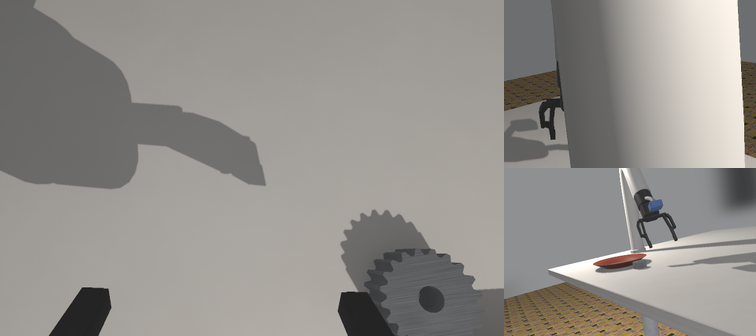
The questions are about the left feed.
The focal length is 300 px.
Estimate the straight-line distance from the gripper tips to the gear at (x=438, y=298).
approx 113 mm

